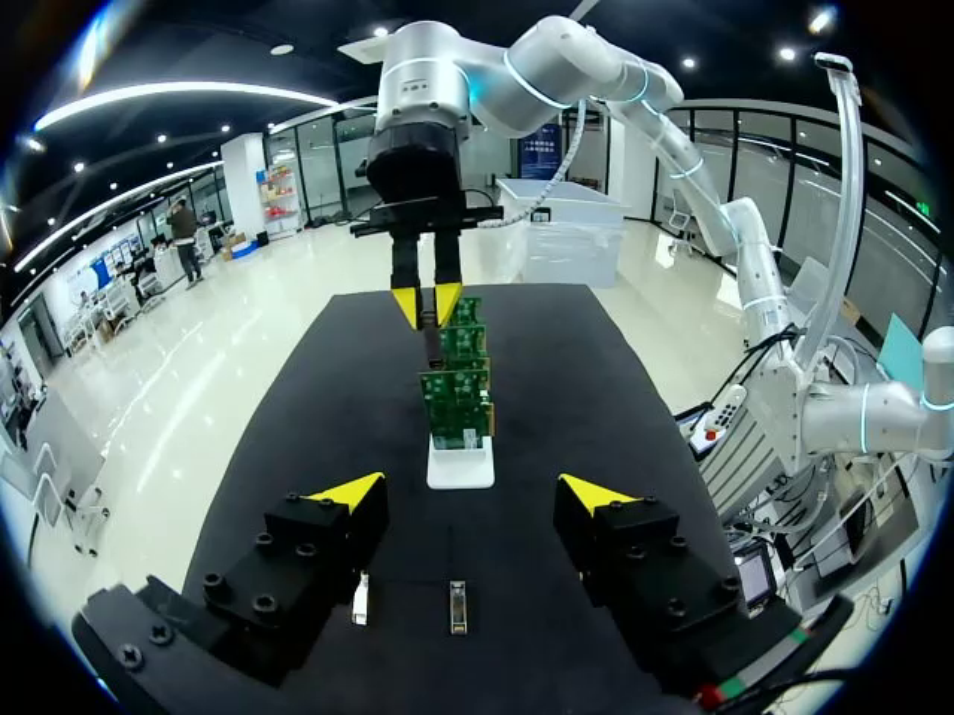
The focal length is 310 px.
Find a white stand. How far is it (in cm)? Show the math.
Pixel: (452, 468)
Opposite edges: (428, 464), (492, 462)
Apparent size = sqrt((492 - 428)^2 + (464 - 462)^2) = 64 px
Real size ≈ 7.9 cm
Distance from the camera = focal length * real size / apparent size = 310 * 7.9 / 64 = 38.3 cm
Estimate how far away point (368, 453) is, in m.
0.390
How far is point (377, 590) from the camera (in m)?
0.246
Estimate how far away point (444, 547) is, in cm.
29.1
